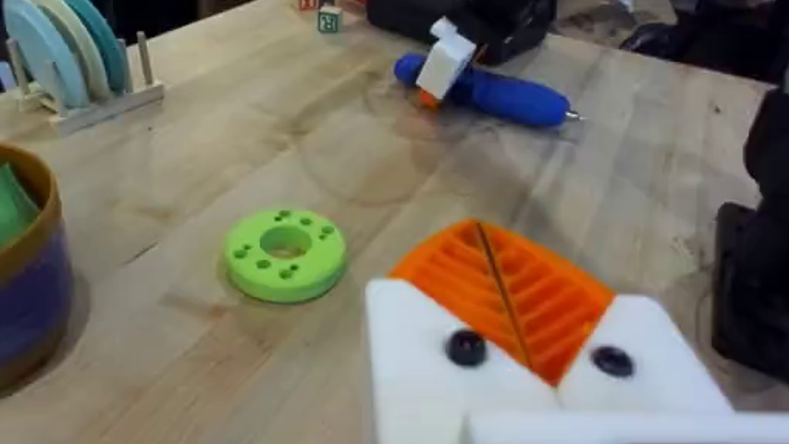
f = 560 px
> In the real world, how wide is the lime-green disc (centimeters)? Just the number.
8.5
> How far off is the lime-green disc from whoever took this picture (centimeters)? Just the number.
42.5
